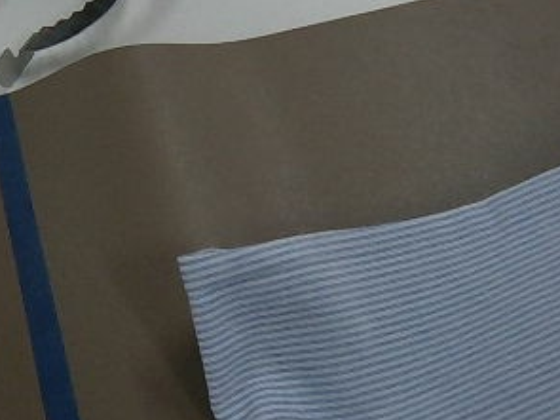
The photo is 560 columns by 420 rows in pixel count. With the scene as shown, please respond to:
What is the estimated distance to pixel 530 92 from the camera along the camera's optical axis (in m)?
0.35

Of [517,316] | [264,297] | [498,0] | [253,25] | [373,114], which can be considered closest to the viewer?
[264,297]

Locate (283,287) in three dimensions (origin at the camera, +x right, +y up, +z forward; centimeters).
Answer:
(0.1, -2.4, 27.1)

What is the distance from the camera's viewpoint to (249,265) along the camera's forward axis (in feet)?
0.89

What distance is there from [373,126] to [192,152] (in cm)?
6.9

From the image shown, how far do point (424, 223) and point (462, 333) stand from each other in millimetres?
38

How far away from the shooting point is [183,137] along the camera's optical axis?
330 millimetres

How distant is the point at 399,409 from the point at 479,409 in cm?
2.5

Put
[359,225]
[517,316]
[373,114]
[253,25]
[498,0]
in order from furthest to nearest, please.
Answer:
1. [253,25]
2. [498,0]
3. [373,114]
4. [359,225]
5. [517,316]

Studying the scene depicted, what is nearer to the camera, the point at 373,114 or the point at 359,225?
the point at 359,225

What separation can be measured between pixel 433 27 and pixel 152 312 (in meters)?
0.17

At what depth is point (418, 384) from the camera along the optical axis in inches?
10.88

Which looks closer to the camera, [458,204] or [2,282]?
[2,282]

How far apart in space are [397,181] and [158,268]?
93mm

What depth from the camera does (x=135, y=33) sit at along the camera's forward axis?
49.6 centimetres

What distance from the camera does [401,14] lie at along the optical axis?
14.51 inches

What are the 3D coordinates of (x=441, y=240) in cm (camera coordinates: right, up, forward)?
(5.3, -1.0, 29.3)

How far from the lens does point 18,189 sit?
1.037ft

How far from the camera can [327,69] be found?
35.2 centimetres

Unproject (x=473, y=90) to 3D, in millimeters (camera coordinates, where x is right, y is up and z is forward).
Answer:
(75, 47, 349)

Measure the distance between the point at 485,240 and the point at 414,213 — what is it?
1.10 inches

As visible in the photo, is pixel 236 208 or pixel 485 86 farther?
pixel 485 86

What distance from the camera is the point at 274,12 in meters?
0.51
